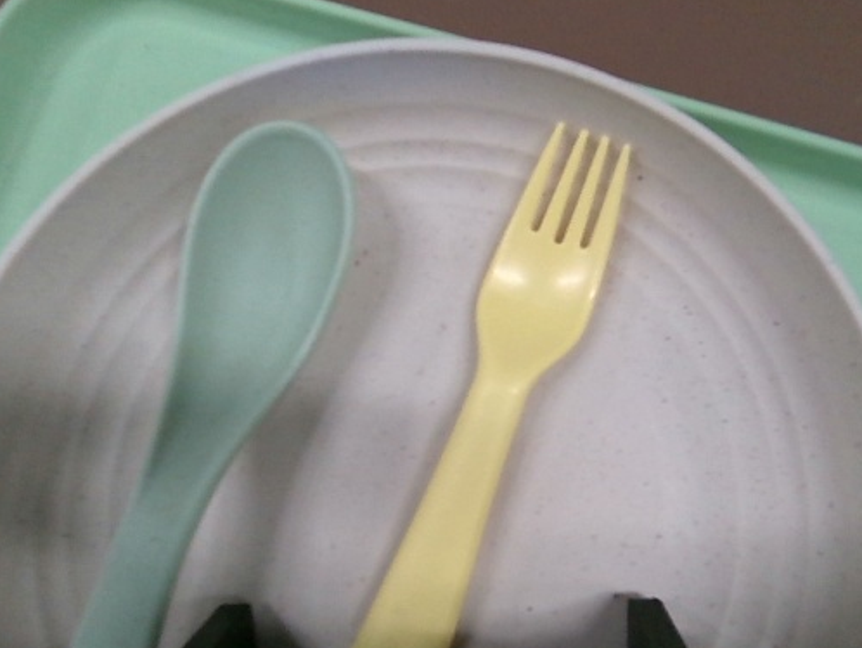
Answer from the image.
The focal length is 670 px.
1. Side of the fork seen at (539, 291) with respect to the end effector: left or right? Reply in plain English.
Relative to the gripper, the fork seen at (539, 291) is on the right.
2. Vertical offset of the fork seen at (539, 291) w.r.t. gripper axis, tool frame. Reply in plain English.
In the wrist camera image, the vertical offset of the fork seen at (539, 291) from the gripper's pointing line is 3.1 inches up.
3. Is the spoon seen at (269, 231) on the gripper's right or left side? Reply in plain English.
The side of the gripper that the spoon seen at (269, 231) is on is the left.
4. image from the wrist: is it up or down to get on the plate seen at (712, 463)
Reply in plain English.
Judging by the wrist camera, the tool tip reaches alignment with the plate seen at (712, 463) by moving up.
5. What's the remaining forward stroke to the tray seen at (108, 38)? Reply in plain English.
In the gripper's forward direction, the gap from the tips to the tray seen at (108, 38) measures 1.0 inches.
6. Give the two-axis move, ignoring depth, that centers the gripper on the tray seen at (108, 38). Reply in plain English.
Relative to where the gripper currently aims, the tray seen at (108, 38) lies 3.4 inches left and 5.7 inches up.
